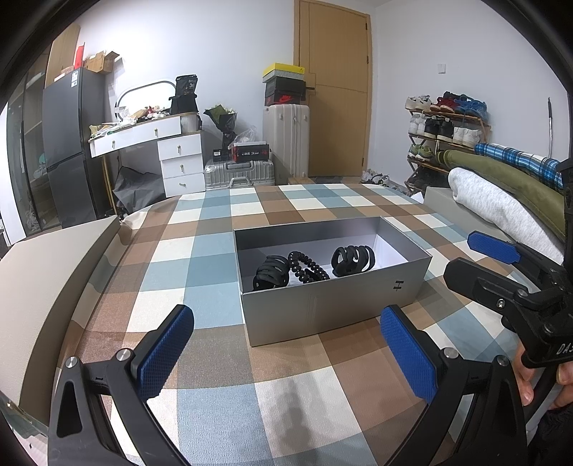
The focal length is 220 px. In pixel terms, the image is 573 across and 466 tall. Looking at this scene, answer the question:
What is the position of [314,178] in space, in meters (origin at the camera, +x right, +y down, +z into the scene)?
(0.292, -0.707, 2.252)

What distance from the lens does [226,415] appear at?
0.119m

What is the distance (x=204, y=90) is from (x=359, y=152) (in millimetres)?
1765

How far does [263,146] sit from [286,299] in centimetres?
139.7

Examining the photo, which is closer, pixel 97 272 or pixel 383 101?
pixel 97 272

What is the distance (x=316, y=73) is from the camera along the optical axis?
5.560 ft

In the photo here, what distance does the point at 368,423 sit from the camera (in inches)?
4.42

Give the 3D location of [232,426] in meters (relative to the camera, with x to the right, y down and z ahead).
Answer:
(-0.038, 0.127, 0.112)

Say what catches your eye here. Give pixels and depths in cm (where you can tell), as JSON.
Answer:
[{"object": "flat grey lid", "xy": [53, 286]}, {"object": "grey box", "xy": [332, 305], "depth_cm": 17.2}, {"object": "checked bedcover", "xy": [201, 258], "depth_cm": 28.7}]

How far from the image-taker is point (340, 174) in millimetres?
2347

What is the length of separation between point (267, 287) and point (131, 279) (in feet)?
0.649

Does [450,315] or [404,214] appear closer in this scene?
[450,315]

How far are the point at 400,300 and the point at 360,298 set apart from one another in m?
0.061

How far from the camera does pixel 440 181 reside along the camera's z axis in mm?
1300

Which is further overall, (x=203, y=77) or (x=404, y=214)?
(x=203, y=77)

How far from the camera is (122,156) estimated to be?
1533mm

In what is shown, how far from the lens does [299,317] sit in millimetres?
169

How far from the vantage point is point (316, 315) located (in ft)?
0.570
